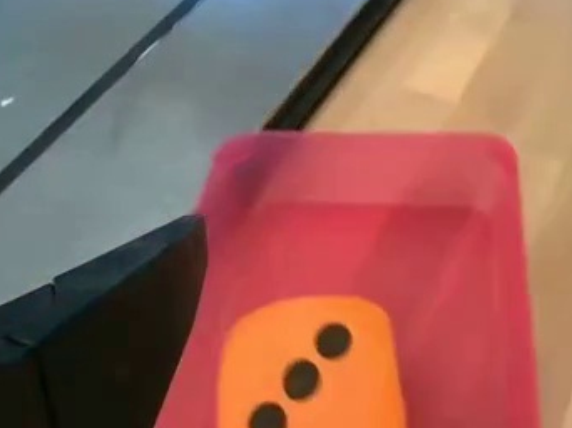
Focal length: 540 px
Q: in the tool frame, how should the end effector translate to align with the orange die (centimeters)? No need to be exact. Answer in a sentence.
The gripper is lined up with the orange die once it moves 3 centimetres left and 12 centimetres down.
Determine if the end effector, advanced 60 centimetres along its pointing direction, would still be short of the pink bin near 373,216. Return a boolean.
False
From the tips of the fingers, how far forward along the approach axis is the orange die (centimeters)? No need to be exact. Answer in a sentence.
To be level with the orange die, the gripper must still advance 8 centimetres.
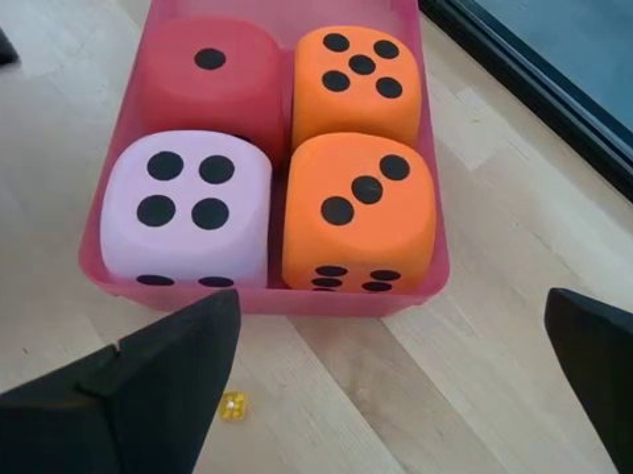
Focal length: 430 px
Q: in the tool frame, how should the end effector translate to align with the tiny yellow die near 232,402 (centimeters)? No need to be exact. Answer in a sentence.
The gripper is lined up with the tiny yellow die near 232,402 once it moves 8 centimetres left and 12 centimetres down.
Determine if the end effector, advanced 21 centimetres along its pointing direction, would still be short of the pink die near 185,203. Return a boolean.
False
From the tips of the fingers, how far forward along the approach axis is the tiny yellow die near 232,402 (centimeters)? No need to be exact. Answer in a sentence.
To be level with the tiny yellow die near 232,402, the gripper must still advance 10 centimetres.
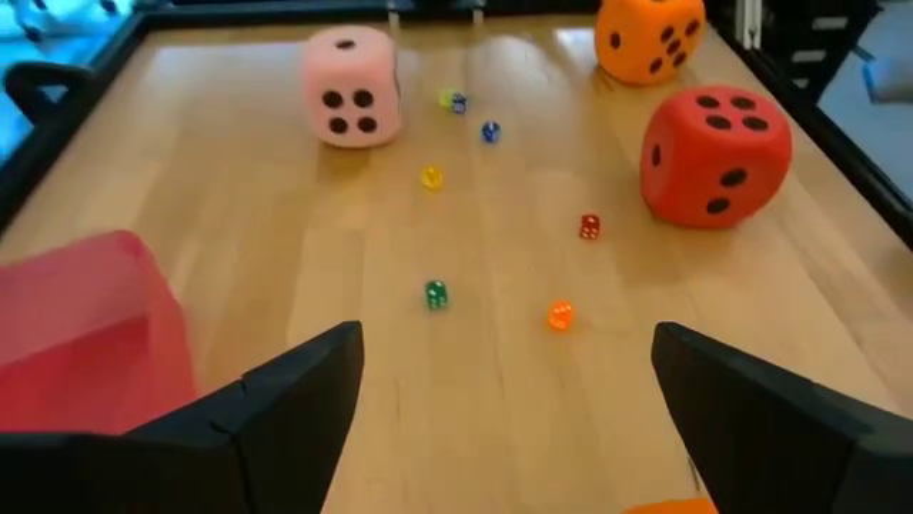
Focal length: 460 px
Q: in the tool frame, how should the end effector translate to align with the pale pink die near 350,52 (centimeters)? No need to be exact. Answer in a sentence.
The gripper is lined up with the pale pink die near 350,52 once it moves 11 centimetres left and 9 centimetres up.
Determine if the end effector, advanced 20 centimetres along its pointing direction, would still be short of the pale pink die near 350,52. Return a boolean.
True
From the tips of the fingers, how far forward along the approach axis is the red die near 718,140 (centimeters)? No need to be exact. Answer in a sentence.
To be level with the red die near 718,140, the gripper must still advance 25 centimetres.
